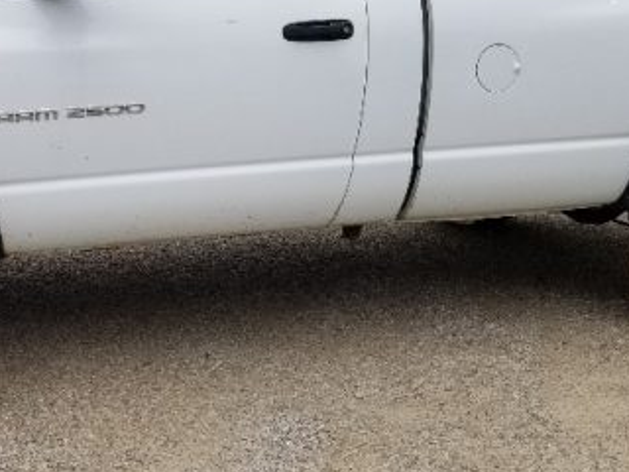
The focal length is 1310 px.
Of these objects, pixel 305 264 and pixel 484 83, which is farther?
pixel 305 264

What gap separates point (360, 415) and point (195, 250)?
2178 mm

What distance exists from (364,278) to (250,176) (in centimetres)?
166

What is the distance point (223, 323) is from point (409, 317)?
2.50ft

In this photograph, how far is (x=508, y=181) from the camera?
15.8ft

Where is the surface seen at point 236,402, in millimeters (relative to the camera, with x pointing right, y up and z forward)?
(-265, -560, 4458)

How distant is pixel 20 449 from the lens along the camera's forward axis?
158 inches

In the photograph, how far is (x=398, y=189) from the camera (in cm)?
466

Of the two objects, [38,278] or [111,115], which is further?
[38,278]

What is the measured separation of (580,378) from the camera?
4744 millimetres

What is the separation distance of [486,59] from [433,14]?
0.26 meters

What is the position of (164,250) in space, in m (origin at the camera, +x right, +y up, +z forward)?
(-0.73, -0.07, 6.32)

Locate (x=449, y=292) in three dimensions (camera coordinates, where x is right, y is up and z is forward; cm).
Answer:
(58, -24, 578)

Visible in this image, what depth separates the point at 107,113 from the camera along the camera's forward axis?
13.6 ft

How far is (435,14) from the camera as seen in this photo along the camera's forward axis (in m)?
4.52

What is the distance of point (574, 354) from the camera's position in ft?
16.4

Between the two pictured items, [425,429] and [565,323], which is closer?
[425,429]

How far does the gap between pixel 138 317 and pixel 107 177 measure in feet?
4.05

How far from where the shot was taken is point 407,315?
543cm

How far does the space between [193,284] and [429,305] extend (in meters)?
1.04

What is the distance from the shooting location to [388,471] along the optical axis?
3.94 m
